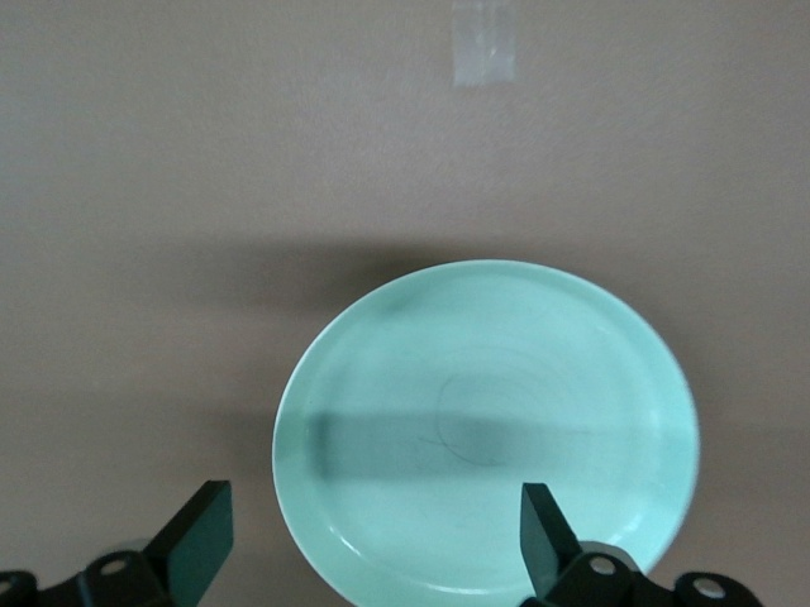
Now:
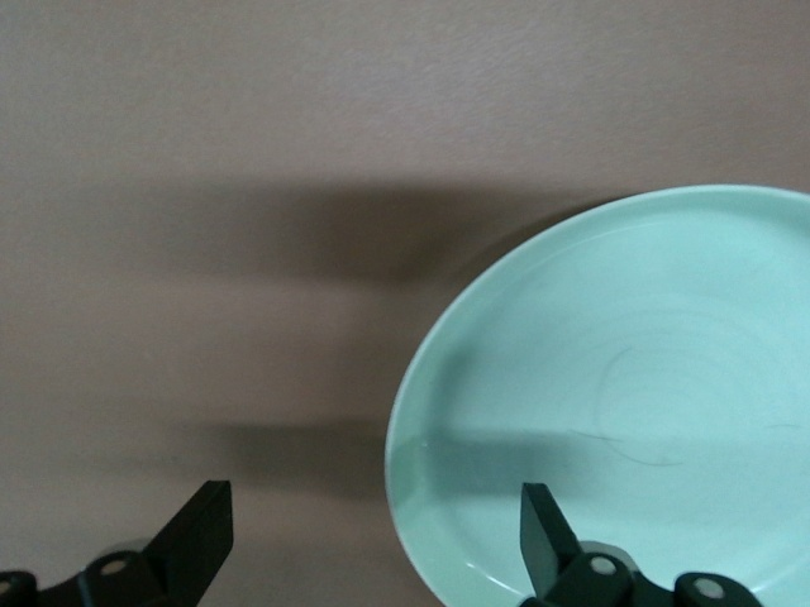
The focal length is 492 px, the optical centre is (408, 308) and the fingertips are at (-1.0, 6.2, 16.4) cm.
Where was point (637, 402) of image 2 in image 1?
[466, 416]
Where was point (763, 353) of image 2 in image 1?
[554, 378]
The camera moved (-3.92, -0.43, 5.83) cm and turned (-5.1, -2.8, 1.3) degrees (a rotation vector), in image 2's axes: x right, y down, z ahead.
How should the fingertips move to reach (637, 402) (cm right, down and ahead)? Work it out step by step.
In image 1: (466, 416)
Lens distortion: small
Without the rotation = (466, 416) rotated by (5.1, 2.8, -1.3) degrees = (491, 370)
Shift in x = 491 - 637 = -146 px
Pixels from centre = 491 - 408 = 83 px
Depth = (focal length * move right - pixels from centre * move ahead) / shift = (492 * (-3.92) - 83 * 5.83) / (-146) = (-1928.64 - 483.89) / (-146) = -2412.53 / (-146) = 16.5 cm
Right of the camera = (x - centre x) * depth / focal length = (637 - 408) * 16.5 / 492 = 7.7 cm
Down from the camera = (y - centre y) * depth / focal length = (402 - 308) * 16.5 / 492 = 3.2 cm
Offset = (right, down, depth) - fingertips = (7.7, 3.2, 16.5) - (-1.0, 6.2, 16.4) = (8.7, -3.0, 0.1) cm
Between the fingers? no
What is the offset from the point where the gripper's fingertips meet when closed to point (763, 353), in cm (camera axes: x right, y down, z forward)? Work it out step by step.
In image 1: (554, 378)
Lens distortion: small
Without the rotation = (554, 378) rotated by (5.1, 2.8, -1.3) degrees = (580, 331)
Shift in x = 580 - 763 = -183 px
Pixels from centre = 580 - 408 = 172 px
Depth = (focal length * move right - pixels from centre * move ahead) / shift = (492 * (-3.92) - 172 * 5.83) / (-183) = (-1928.64 - 1002.76) / (-183) = -2931.4 / (-183) = 16.0 cm
Right of the camera ~ 11.7 cm
Down from the camera ~ 1.5 cm
Offset = (right, down, depth) - fingertips = (11.7, 1.5, 16.0) - (-1.0, 6.2, 16.4) = (12.7, -4.7, -0.4) cm
Between the fingers? no
